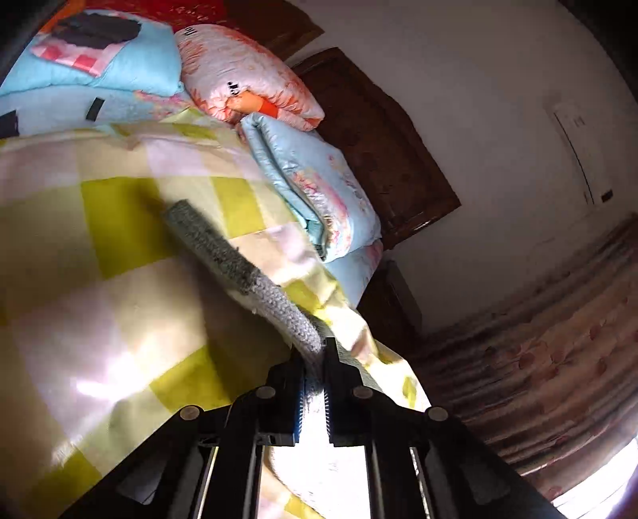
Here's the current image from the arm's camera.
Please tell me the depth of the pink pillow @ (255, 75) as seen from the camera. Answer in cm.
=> 55.0
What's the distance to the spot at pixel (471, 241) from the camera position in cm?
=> 138.5
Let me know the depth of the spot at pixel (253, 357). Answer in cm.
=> 14.8
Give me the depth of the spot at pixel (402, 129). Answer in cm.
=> 127.5
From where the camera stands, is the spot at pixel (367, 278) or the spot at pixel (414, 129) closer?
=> spot at pixel (367, 278)
